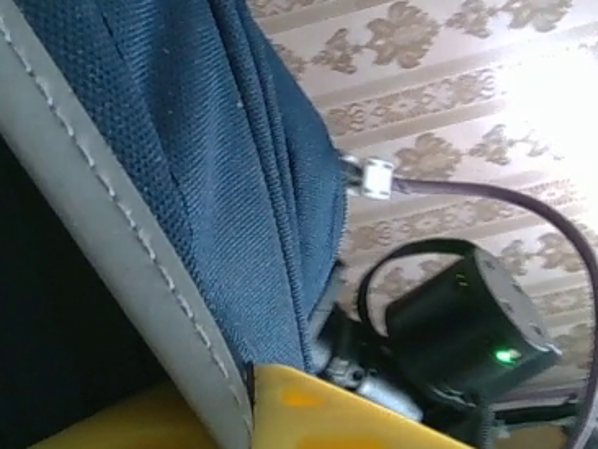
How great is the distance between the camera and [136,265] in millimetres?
70

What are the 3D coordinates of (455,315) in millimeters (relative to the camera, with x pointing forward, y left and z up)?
(318, -73, -43)

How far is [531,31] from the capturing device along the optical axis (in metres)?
0.634

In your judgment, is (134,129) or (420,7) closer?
(134,129)

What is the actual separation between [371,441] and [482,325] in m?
0.253

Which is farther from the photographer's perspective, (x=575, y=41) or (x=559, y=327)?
(x=559, y=327)

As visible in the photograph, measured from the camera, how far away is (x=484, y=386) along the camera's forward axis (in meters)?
0.335

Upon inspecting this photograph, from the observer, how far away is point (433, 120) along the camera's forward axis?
672 millimetres

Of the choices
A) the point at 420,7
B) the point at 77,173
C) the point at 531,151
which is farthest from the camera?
the point at 531,151

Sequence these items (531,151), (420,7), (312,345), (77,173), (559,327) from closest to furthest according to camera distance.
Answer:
(77,173)
(312,345)
(420,7)
(531,151)
(559,327)

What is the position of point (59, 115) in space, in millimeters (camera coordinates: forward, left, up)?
(68, 27, 12)

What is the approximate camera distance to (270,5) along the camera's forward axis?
23.99 inches

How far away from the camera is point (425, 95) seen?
659 millimetres

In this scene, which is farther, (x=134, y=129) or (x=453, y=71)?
(x=453, y=71)

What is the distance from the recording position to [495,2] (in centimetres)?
61.9

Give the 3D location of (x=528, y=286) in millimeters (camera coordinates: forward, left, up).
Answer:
(772, -262, -70)

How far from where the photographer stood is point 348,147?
684 mm

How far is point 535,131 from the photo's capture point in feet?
2.241

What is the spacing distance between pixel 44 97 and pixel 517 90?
25.80 inches

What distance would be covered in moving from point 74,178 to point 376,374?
0.955ft

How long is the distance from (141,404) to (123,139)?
33mm

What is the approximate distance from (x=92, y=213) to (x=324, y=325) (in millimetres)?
258

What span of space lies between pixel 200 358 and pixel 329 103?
1.982 feet
